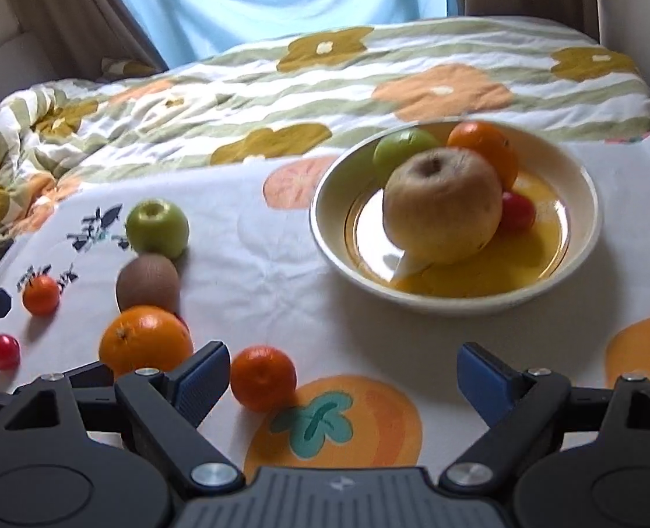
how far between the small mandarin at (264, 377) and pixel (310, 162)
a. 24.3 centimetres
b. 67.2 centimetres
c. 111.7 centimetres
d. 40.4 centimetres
a
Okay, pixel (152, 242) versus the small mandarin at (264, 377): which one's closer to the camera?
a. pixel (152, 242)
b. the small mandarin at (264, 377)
b
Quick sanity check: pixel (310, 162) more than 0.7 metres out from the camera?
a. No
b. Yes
a
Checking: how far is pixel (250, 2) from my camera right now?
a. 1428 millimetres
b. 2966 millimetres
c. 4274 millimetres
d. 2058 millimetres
a
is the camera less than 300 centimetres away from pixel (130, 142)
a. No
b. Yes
b
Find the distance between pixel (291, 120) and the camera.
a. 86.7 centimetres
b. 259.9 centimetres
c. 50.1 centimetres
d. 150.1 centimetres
a
